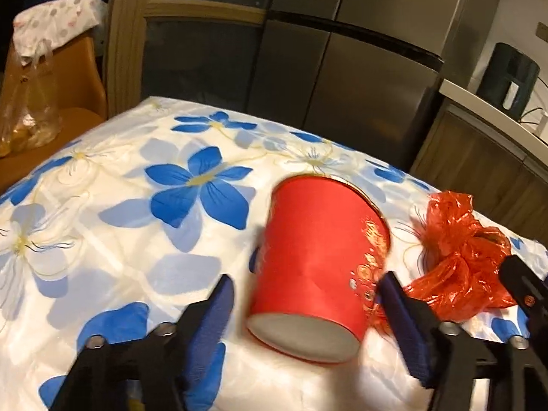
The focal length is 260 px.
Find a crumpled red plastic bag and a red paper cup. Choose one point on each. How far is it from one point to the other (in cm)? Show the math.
Crumpled red plastic bag: at (460, 256), depth ≈ 15.4 cm
Red paper cup: at (319, 265), depth ≈ 10.5 cm
Offset in the image plane ≈ 9.9 cm
Depth offset = 15.4 - 10.5 = 4.9 cm
Straight-line distance = √(offset in the image plane² + depth offset²) = √(9.9² + 4.9²) = 11.0 cm
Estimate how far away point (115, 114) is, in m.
0.681
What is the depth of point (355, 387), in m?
0.111
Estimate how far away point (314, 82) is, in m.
0.815
